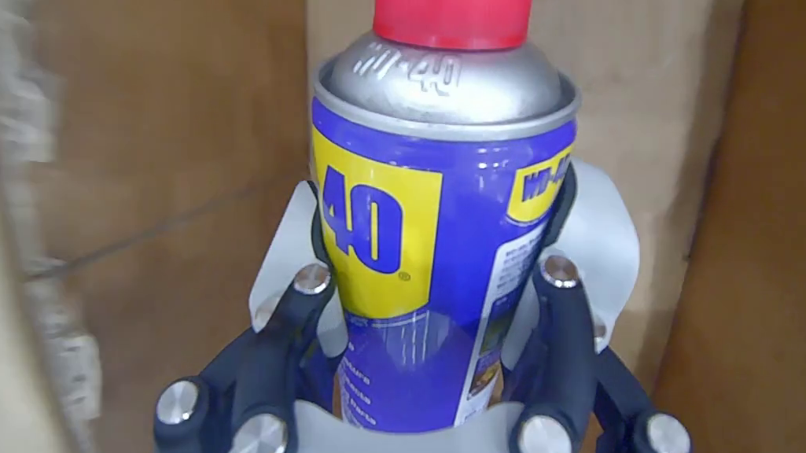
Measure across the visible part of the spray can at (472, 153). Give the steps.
Real size ≈ 5.8 cm
Endpoints: (313, 153), (569, 153)
Apparent size = 569 − 313 = 256 px
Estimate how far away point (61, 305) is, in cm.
9.5
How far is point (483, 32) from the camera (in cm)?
7.3
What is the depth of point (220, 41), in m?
0.144
